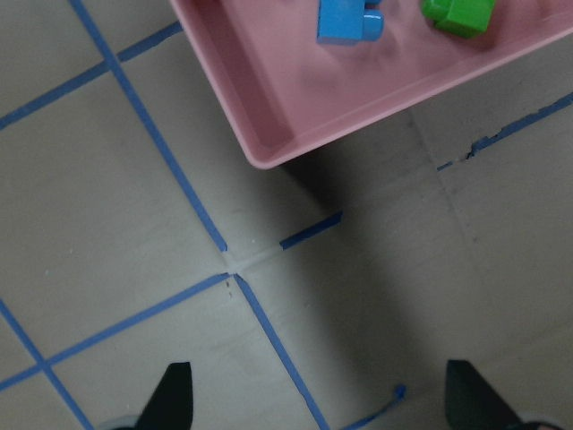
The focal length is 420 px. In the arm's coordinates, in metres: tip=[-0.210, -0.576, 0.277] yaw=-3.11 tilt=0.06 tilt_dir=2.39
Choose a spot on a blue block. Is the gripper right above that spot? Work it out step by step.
Blue block: pixel (346, 22)
Spot straight below the gripper: (290, 229)
Error right in the picture ~ 0.053 m
Error up in the picture ~ 0.192 m
Picture right, in the arm's axes = (cos(yaw), sin(yaw)) = (cos(-3.11), sin(-3.11)) = (-1.000, -0.032)
Picture up, in the arm's axes = (-sin(yaw), cos(yaw)) = (0.032, -1.000)
Move = error right * picture right + error up * picture up = 0.053 * (-1.000, -0.032) + 0.192 * (0.032, -1.000) = (-0.047, -0.194) m
Target = tip + move = (-0.210, -0.576) + (-0.047, -0.194) = (-0.257, -0.770) m
Distance to move = sqrt((-0.047)**2 + (-0.194)**2) = 0.200 m
Lined up (within 0.02 m)? 0.200 >= 0.02, so no
